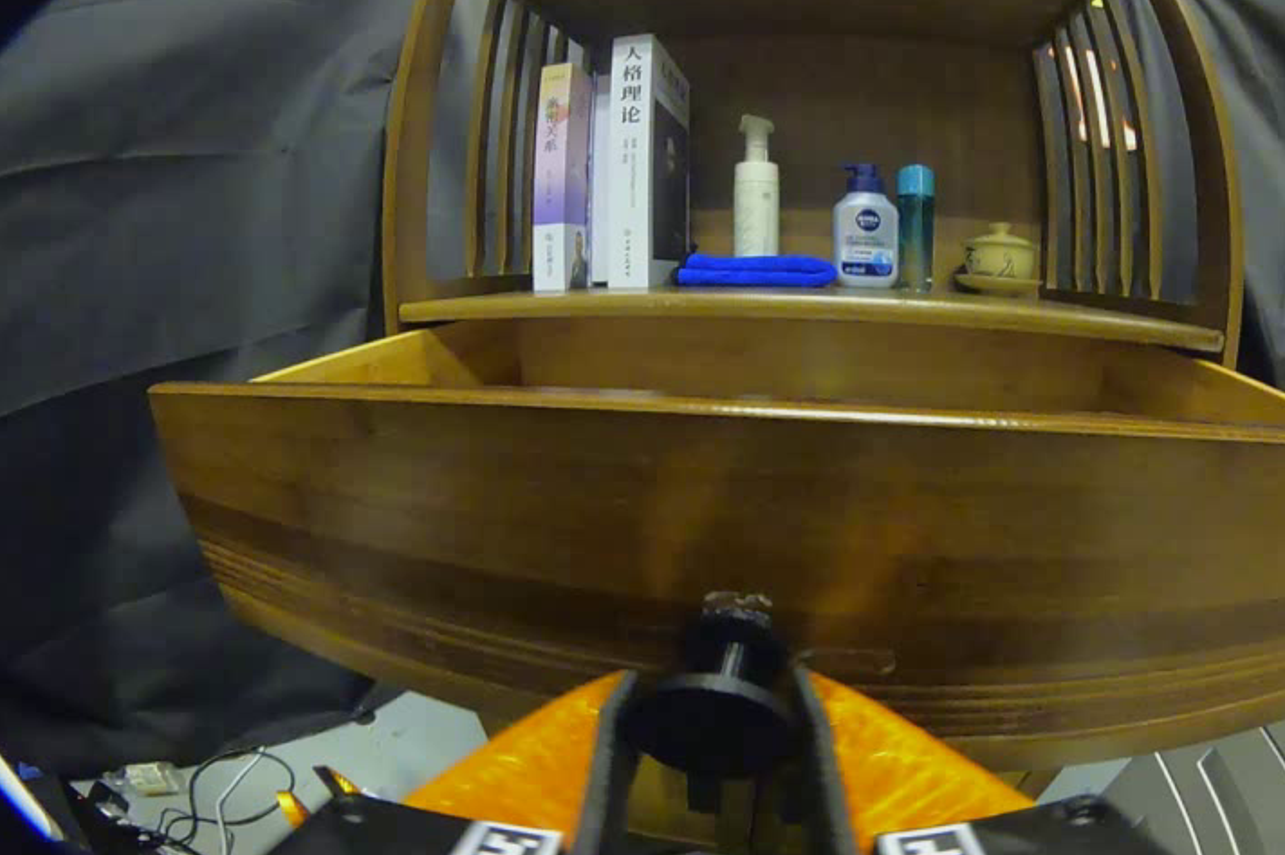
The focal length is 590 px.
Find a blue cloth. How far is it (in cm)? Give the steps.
Location: (758, 273)
Opposite edges: (679, 268), (834, 273)
Apparent size = sqrt((834 - 679)^2 + (273 - 268)^2) = 155 px
True size: about 13.1 cm
Distance = focal length * true size / apparent size = 590 * 13.1 / 155 = 49.9 cm
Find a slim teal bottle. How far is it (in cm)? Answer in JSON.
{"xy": [910, 174], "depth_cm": 47.9}
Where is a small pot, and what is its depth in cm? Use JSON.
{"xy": [998, 255], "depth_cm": 49.2}
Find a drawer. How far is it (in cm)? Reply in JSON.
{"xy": [1071, 543], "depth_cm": 12.7}
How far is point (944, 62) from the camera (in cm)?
50.7
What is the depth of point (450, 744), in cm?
84.6
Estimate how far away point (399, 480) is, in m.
0.153
